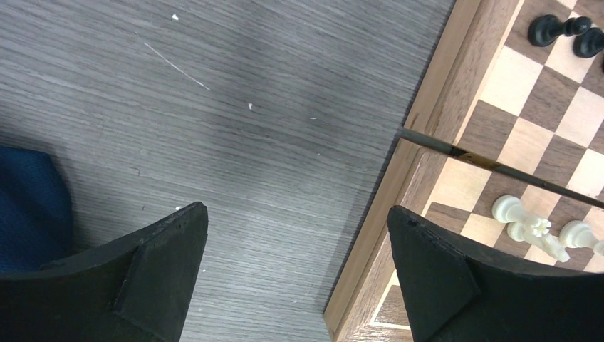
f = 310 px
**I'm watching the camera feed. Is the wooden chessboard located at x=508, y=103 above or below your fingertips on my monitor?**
above

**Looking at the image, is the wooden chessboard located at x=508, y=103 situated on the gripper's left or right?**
right

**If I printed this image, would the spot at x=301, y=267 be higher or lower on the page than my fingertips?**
lower

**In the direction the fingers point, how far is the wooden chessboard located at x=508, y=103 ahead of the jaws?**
~5.8 centimetres

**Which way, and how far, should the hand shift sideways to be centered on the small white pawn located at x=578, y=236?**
18.6 centimetres right

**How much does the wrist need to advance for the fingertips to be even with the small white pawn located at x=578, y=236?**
~1.5 centimetres

